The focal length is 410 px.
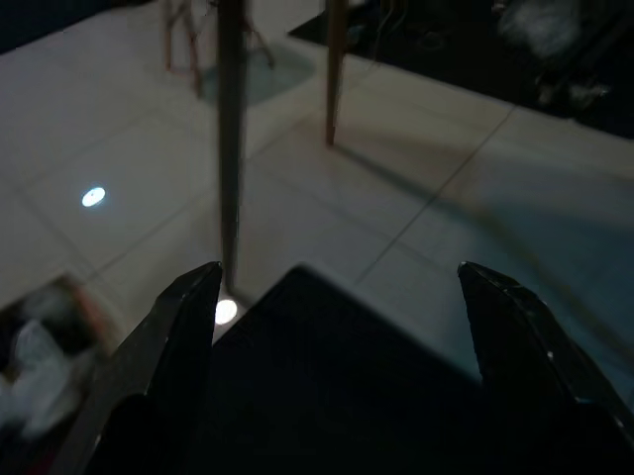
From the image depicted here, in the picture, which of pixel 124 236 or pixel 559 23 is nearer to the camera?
pixel 124 236

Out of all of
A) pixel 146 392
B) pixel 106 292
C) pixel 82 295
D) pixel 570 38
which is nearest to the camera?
pixel 146 392

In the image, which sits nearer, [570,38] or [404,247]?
[404,247]

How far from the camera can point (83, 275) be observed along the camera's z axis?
80.8 cm

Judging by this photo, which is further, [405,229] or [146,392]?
[405,229]

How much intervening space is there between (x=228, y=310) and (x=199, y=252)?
16.0 cm

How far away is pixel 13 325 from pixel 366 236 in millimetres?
607

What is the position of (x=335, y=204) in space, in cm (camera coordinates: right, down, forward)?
(2.9, -6.9, 89.2)

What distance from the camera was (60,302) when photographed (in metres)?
0.60

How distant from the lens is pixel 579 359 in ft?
0.23

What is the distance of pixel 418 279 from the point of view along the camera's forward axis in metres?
0.76

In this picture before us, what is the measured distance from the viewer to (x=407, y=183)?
0.92m

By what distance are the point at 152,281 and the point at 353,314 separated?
398 millimetres

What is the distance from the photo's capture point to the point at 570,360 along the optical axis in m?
0.07

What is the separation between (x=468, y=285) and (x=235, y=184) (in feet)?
1.55

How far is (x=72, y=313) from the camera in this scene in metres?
0.59

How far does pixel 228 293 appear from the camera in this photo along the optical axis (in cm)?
75.5

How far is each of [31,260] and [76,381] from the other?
44.2cm

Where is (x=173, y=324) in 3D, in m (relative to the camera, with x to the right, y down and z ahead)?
(-0.028, 0.016, 0.075)

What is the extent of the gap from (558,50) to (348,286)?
0.96 metres

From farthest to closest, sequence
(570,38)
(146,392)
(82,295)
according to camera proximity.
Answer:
(570,38)
(82,295)
(146,392)

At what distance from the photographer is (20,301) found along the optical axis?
0.60 m

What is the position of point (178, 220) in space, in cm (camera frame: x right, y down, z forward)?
(-31.4, -3.4, 88.7)
